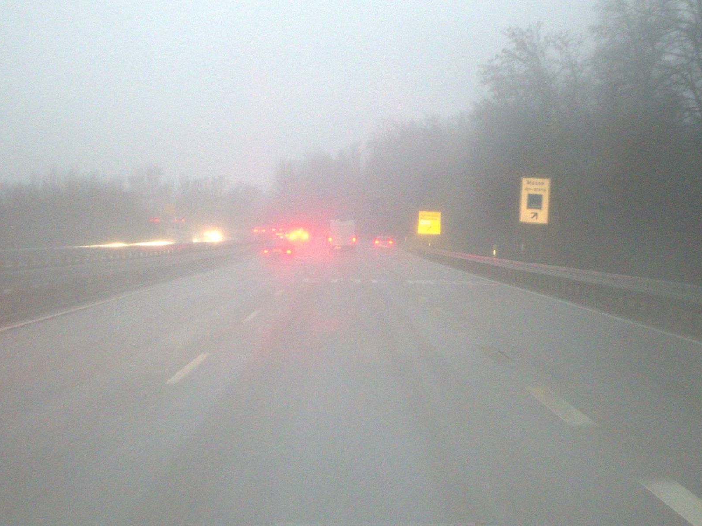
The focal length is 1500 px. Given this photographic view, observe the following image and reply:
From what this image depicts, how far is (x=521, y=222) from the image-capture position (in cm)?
6172

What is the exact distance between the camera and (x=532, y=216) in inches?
2427

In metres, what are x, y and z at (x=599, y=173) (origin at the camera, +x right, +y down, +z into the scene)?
(10.17, -3.64, 61.26)

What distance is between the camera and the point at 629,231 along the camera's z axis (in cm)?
6105

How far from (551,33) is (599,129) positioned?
4.37m

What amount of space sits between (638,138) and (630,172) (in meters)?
1.42

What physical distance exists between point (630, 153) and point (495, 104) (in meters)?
5.81

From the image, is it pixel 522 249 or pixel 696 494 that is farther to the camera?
pixel 522 249

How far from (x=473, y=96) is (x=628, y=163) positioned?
6.87 m

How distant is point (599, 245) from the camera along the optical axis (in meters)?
61.3

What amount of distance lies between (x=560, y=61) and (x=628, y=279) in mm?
9276

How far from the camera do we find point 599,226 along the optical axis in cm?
6136

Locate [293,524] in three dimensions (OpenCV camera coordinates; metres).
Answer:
(-0.30, 1.37, 7.94)

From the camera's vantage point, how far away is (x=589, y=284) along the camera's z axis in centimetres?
6147

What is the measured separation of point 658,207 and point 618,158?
8.40 feet

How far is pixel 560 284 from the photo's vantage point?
6161 cm

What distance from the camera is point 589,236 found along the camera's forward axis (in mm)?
61492

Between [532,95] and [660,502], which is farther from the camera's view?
[532,95]

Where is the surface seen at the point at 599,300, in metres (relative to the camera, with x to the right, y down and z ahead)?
(10.16, 1.50, 61.44)

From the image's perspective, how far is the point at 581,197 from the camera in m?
61.4
